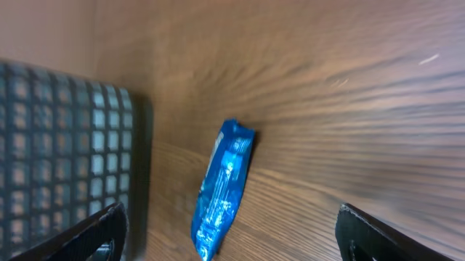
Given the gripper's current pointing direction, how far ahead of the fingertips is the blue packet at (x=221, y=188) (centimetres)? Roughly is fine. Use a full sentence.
The axial distance from the jaws to the blue packet at (x=221, y=188) is 15 centimetres.

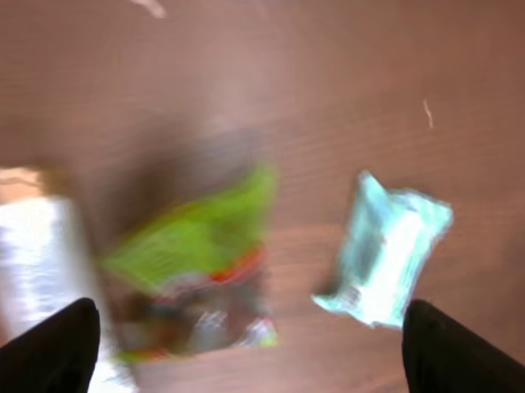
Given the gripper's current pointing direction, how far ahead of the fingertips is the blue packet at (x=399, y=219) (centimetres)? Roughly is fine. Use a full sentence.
The axial distance from the jaws to the blue packet at (x=399, y=219) is 19 centimetres.

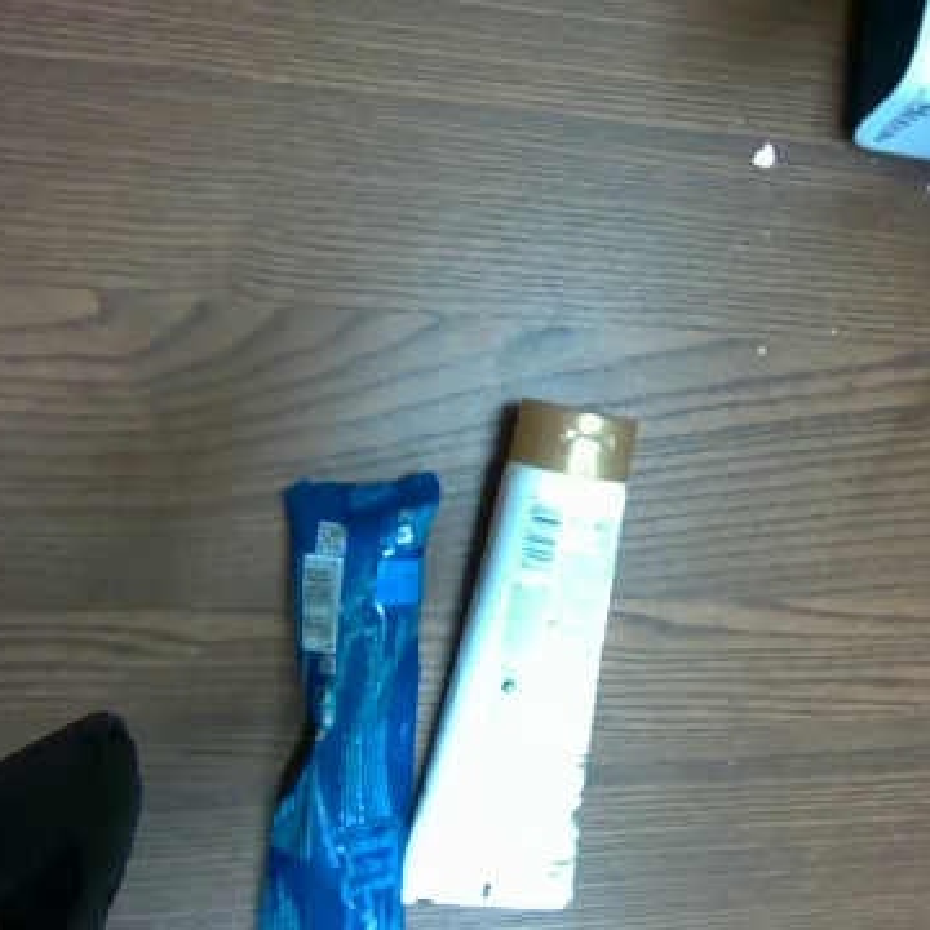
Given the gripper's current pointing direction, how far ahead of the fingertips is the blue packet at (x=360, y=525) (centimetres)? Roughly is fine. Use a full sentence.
The axial distance from the jaws to the blue packet at (x=360, y=525) is 20 centimetres.

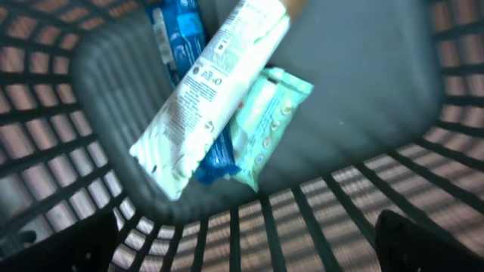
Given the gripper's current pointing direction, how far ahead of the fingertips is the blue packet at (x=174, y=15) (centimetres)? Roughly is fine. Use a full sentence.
The axial distance from the jaws to the blue packet at (x=174, y=15) is 17 centimetres.

